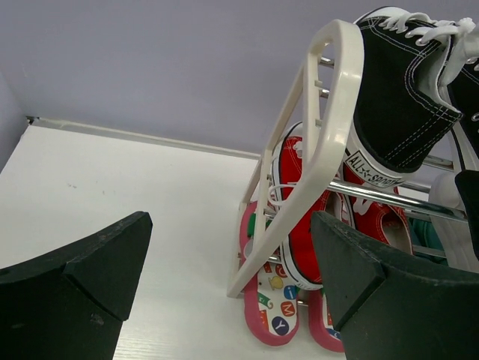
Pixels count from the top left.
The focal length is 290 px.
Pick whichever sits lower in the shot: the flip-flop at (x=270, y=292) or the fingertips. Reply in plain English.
The flip-flop at (x=270, y=292) is lower in the shot.

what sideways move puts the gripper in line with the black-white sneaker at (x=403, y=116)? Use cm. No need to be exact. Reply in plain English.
Relative to the jaws, the side-to-side position of the black-white sneaker at (x=403, y=116) is 11cm to the right.

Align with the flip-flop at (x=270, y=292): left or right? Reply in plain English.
Relative to my fingers, the flip-flop at (x=270, y=292) is on my right.

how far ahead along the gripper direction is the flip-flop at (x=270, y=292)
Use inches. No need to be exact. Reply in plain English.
The approach depth from the fingertips to the flip-flop at (x=270, y=292) is about 3in.

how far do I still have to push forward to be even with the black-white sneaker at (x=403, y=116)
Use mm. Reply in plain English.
The forward offset of the black-white sneaker at (x=403, y=116) from the gripper's fingertips along the gripper's axis is 76mm.

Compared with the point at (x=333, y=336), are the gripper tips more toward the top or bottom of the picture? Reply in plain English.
The gripper tips are closer to the top edge than the point at (x=333, y=336).

